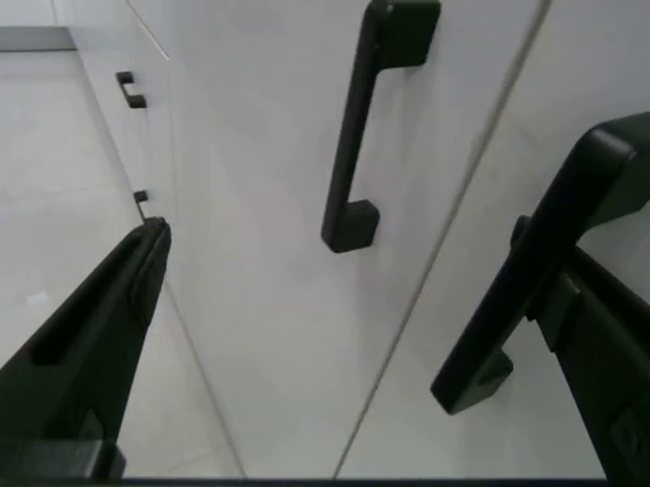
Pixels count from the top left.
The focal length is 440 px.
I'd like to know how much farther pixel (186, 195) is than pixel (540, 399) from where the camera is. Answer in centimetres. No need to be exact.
38 centimetres behind.
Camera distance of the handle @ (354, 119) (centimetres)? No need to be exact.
Roughly 15 centimetres.
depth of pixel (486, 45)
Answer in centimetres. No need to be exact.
It's 12 centimetres away.
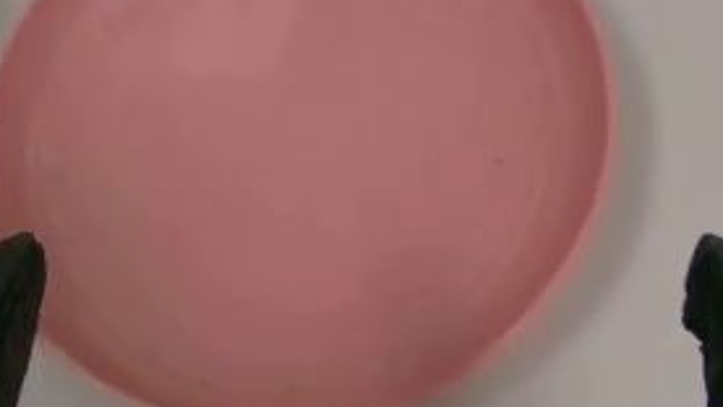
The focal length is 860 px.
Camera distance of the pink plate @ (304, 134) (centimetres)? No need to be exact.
Roughly 26 centimetres.
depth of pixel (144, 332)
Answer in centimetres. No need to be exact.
It's 23 centimetres away.
